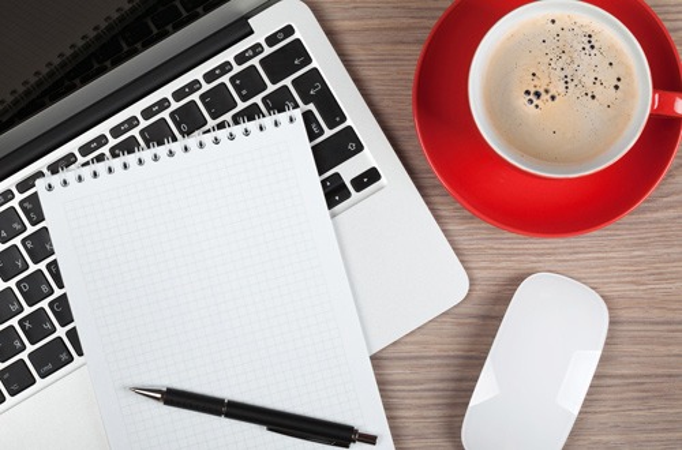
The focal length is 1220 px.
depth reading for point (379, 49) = 69.2 cm
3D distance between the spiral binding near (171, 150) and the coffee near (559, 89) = 21.5 cm
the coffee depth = 65.2 cm
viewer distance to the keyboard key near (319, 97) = 68.2 cm
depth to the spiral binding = 67.7 cm
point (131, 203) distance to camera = 67.8 cm
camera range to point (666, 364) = 68.3 cm
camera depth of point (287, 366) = 67.1 cm
